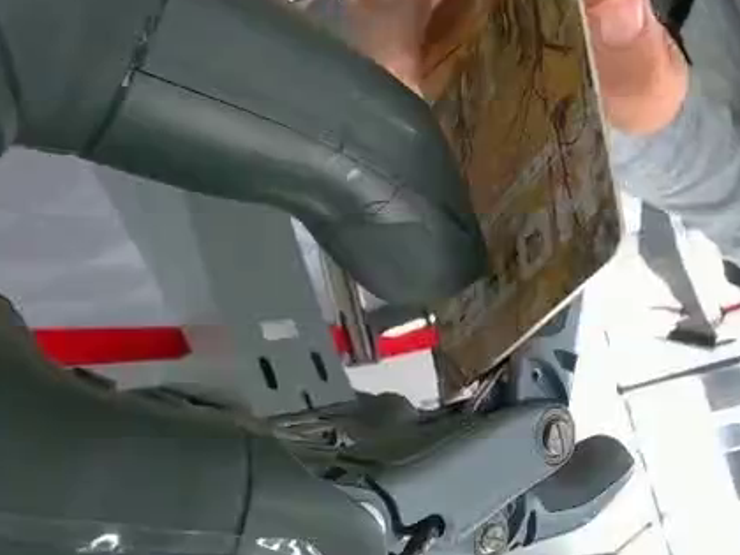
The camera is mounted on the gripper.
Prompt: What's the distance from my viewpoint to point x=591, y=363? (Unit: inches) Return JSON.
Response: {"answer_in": 222.8}

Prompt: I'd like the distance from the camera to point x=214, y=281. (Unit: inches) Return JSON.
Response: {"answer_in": 43.7}

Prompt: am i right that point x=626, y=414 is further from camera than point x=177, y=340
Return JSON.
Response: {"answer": true}

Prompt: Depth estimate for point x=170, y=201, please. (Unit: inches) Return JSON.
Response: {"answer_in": 45.2}

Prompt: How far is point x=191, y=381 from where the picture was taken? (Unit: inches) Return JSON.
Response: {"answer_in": 44.9}

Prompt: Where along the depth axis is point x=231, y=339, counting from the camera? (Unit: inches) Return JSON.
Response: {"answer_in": 42.8}

